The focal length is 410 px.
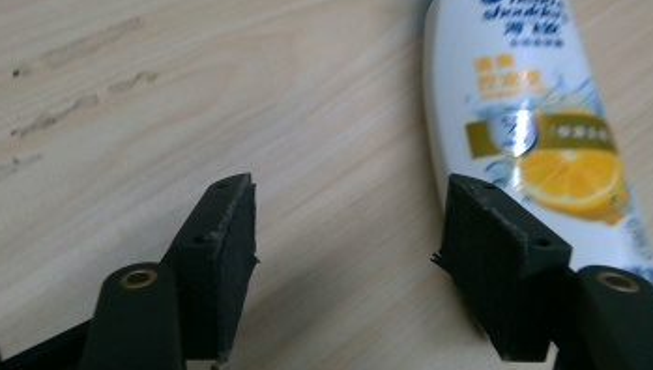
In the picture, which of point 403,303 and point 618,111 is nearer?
point 403,303

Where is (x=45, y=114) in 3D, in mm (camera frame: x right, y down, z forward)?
(-99, -25, 139)

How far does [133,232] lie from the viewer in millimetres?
130

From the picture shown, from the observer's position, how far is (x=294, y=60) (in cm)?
16.6

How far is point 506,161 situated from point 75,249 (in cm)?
13.7

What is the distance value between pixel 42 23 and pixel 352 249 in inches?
5.81

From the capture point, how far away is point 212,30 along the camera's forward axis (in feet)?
0.540

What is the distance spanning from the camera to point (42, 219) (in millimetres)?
127

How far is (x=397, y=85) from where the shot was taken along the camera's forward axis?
17.0cm

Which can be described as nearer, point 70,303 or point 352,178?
point 70,303

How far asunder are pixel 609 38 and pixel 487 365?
17.3cm

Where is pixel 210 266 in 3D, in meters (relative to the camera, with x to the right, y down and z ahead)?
(-0.020, 0.014, 0.071)

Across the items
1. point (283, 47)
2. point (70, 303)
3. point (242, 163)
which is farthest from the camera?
point (283, 47)

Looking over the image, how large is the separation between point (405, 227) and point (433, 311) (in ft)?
0.098

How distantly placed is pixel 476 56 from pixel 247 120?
85 mm

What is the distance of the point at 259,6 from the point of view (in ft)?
0.569

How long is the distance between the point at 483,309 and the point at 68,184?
0.130 m

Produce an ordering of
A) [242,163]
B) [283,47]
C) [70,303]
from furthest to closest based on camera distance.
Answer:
1. [283,47]
2. [242,163]
3. [70,303]

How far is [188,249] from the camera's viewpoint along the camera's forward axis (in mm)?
70

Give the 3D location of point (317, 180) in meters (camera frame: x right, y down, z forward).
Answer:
(-0.003, -0.002, 0.148)

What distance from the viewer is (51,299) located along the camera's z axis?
4.68 inches

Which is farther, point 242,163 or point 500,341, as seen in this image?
point 242,163

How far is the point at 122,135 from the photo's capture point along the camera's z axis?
0.141 metres
